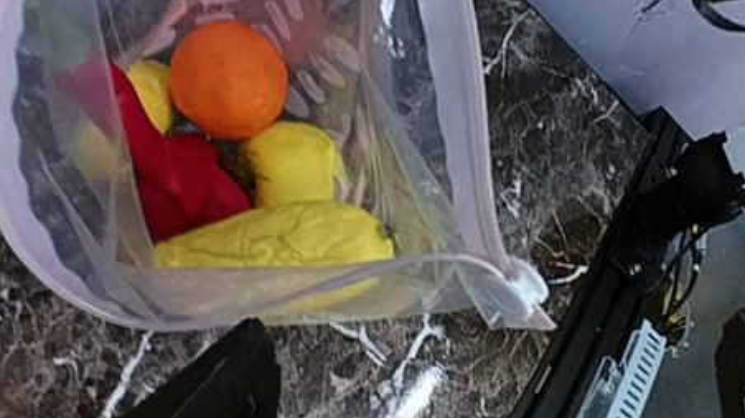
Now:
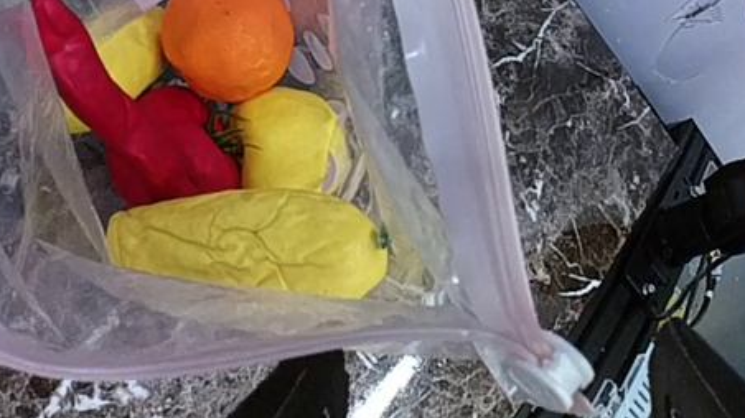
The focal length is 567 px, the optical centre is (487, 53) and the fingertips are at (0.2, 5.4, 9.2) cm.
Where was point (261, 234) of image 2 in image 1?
[285, 238]
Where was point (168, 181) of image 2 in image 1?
[201, 210]
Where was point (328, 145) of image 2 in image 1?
[331, 168]
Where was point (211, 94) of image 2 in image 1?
[219, 135]
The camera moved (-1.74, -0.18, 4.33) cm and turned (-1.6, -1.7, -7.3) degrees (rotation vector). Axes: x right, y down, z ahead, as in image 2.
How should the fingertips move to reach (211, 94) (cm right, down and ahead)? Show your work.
Same point in image 1: (219, 135)
Lens distortion: too large to triangulate
Depth by eye: about 27.5 cm
Right of the camera: about -14.6 cm
Down from the camera: about 2.2 cm
From the fingertips = (right, down, depth) - fingertips = (-14.6, 2.2, 27.5) - (0.2, 5.4, 9.2) = (-14.8, -3.2, 18.3) cm
Between the fingers? no
